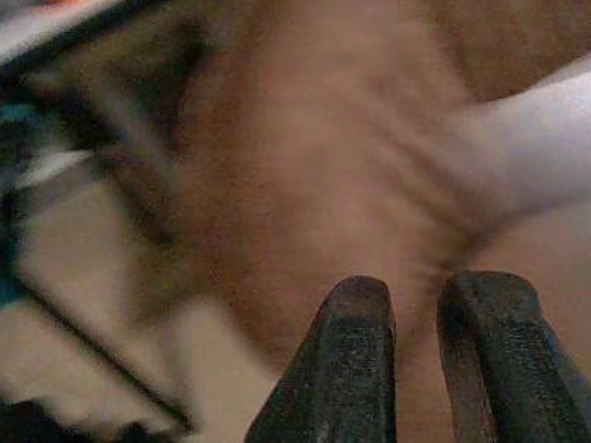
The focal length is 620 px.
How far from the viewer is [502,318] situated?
0.246 ft

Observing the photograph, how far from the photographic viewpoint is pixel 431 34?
584 millimetres

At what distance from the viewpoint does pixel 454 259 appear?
0.649m

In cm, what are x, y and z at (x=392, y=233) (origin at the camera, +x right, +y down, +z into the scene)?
(9.2, 1.2, 57.8)

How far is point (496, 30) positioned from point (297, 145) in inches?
9.03

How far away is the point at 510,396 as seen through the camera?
0.062m

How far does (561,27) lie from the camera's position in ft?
1.859

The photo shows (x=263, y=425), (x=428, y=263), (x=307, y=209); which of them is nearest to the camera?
(x=263, y=425)

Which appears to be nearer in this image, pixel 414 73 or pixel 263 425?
pixel 263 425

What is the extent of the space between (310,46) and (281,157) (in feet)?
0.363

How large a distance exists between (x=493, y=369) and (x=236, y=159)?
48.2 cm

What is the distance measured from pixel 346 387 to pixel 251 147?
1.558ft

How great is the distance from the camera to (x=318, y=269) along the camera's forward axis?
0.529 m

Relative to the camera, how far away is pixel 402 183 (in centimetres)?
58.4

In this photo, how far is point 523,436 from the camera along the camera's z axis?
5.8cm

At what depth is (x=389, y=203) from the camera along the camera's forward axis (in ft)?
1.891

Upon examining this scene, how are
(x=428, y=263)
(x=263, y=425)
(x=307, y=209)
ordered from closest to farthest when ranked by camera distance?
1. (x=263, y=425)
2. (x=307, y=209)
3. (x=428, y=263)

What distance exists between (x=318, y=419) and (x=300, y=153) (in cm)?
47.8

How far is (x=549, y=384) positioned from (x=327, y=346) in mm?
26

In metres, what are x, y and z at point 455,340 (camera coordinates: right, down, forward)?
(0.022, 0.017, 0.084)

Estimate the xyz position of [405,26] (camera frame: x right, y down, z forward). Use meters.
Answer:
(0.105, -0.184, 0.579)
